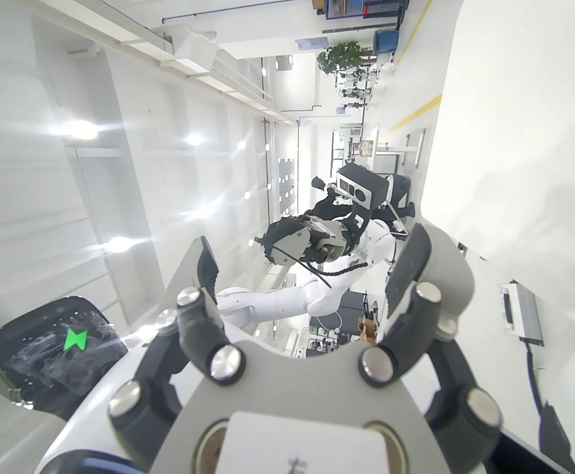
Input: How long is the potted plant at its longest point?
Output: Roughly 1.0 metres
